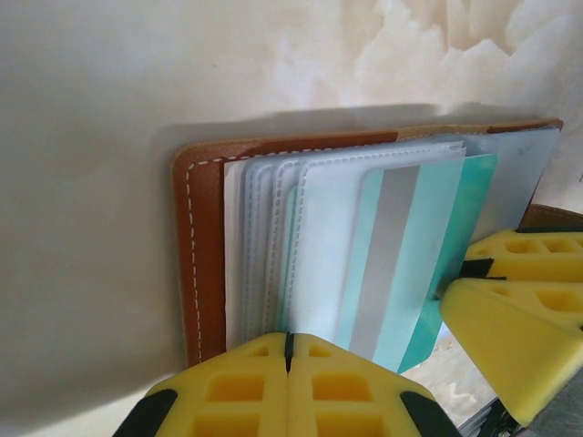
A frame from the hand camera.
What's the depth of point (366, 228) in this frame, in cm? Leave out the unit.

8.9

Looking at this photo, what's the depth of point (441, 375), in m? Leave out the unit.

0.209

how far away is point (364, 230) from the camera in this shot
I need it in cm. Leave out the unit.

8.9

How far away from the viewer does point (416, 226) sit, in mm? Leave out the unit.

100

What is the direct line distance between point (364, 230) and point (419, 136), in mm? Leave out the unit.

34

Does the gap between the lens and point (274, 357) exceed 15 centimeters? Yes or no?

no

